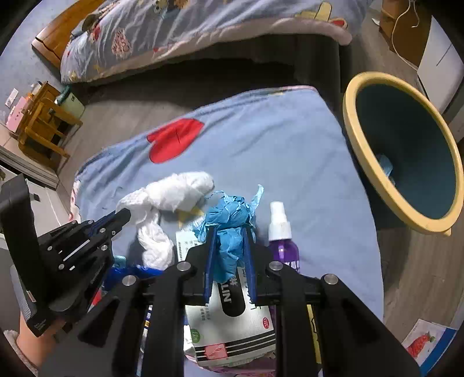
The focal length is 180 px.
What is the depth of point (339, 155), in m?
0.176
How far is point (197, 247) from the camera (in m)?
0.096
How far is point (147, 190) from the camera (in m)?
0.202
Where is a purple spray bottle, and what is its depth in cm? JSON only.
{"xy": [284, 249], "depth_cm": 14.7}
